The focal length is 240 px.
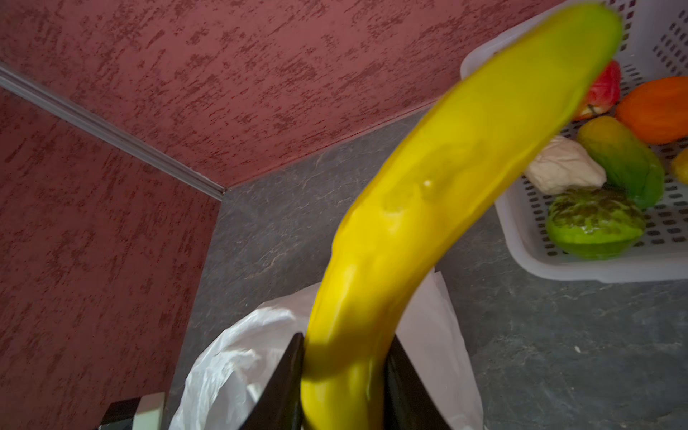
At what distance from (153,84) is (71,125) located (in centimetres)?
27.7

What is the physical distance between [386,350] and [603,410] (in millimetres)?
358

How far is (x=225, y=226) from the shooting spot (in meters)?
0.789

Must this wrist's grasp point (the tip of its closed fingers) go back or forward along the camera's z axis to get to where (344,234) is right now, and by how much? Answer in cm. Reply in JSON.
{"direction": "back", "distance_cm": 2.3}

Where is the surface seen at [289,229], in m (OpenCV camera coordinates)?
(-0.130, 0.043, 0.622)

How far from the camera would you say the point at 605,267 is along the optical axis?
221mm

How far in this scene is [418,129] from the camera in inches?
2.59

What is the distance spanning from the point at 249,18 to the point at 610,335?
659 mm

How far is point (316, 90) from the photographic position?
537 millimetres

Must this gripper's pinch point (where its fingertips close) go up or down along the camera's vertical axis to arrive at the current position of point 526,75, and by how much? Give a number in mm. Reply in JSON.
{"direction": "up", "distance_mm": 80}

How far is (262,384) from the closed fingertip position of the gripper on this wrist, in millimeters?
143

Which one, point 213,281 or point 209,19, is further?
point 213,281

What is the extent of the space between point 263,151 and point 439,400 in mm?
689

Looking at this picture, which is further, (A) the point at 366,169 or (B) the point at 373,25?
(A) the point at 366,169

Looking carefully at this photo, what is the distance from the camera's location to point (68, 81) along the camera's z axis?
542mm

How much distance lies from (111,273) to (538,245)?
3.001 ft

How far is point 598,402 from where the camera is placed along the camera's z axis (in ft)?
0.855

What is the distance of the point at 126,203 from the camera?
26.54 inches

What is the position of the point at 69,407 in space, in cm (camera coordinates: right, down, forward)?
(-58.1, 39.4, 51.7)

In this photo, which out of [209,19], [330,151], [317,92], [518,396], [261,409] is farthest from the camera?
[330,151]

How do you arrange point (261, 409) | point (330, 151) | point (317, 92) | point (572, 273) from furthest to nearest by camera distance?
1. point (330, 151)
2. point (317, 92)
3. point (572, 273)
4. point (261, 409)

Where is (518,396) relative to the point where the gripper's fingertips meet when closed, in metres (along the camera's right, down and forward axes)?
(0.218, 0.160, 0.198)

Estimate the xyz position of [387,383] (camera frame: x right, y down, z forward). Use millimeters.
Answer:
(15, 51, 77)

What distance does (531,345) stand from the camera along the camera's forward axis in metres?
0.305

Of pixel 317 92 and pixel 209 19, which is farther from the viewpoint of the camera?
pixel 317 92

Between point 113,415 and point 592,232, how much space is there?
1.671 ft

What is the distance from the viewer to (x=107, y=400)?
568 millimetres
